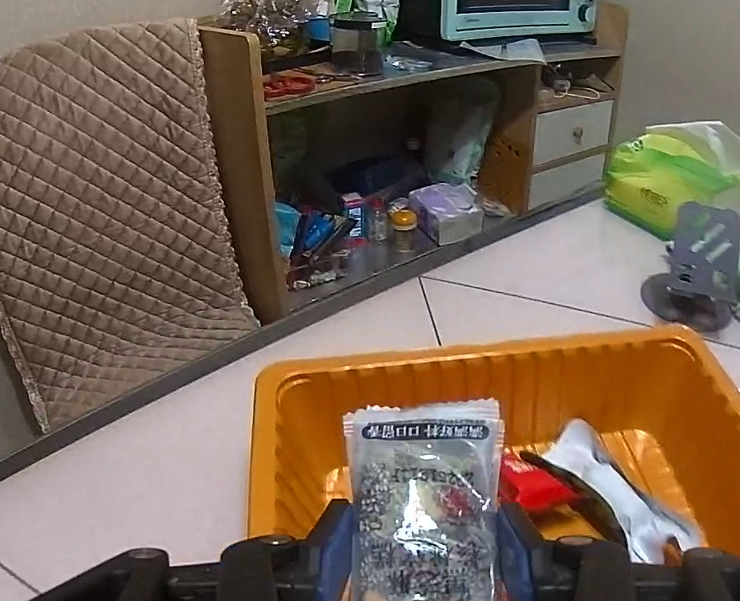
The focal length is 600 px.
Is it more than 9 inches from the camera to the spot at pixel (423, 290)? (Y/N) Y
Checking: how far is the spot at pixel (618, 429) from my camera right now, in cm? 36.6 centimetres
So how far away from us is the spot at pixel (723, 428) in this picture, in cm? 29.8 centimetres
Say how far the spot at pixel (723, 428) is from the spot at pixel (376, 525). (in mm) 255 millimetres
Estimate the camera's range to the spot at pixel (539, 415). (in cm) 35.6 centimetres
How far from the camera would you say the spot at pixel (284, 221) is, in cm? 102.5 centimetres
